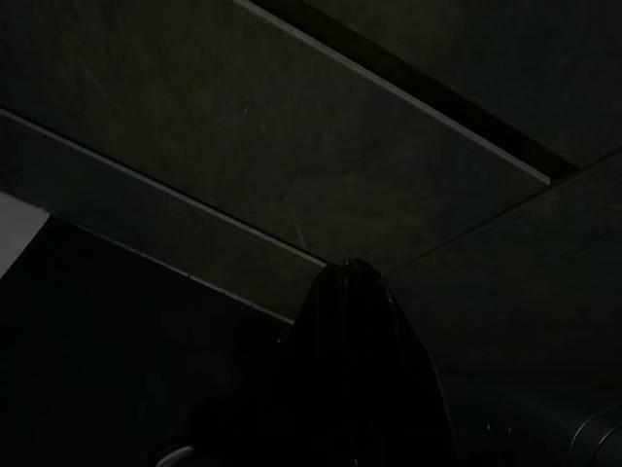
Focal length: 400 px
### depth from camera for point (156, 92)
12.1 in or so.

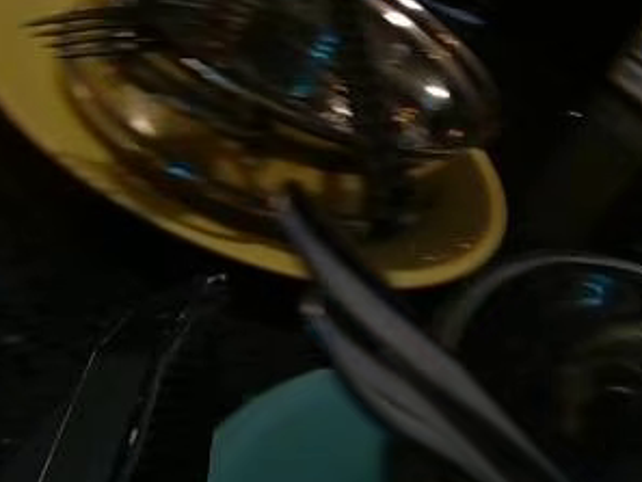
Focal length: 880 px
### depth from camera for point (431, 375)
4.9 in or so.

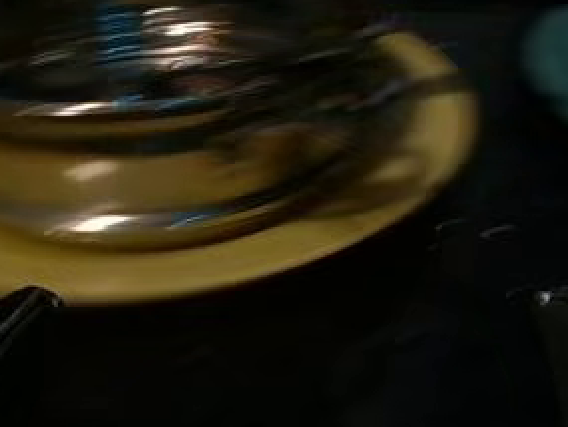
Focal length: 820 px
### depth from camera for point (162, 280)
7.8 in or so.

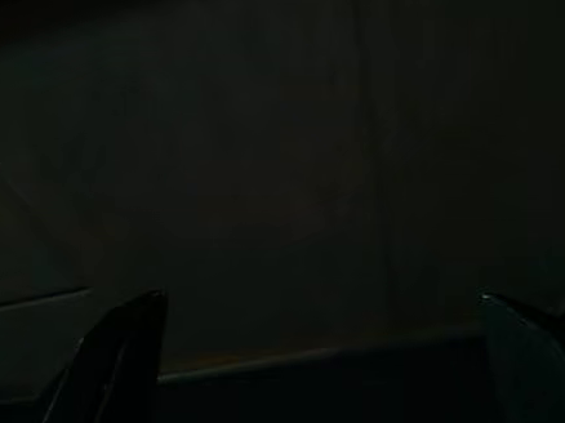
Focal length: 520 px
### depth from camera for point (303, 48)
23.7 in or so.

